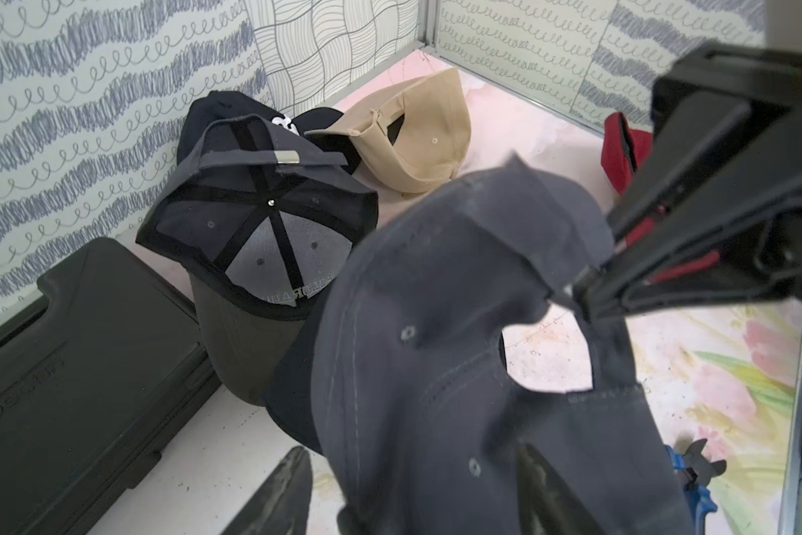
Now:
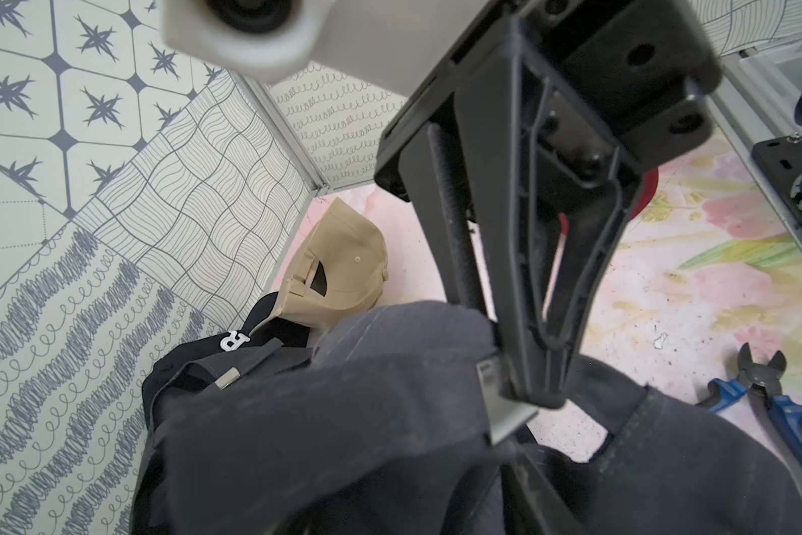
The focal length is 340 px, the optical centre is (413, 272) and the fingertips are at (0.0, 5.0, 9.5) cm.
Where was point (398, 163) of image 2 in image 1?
[688, 95]
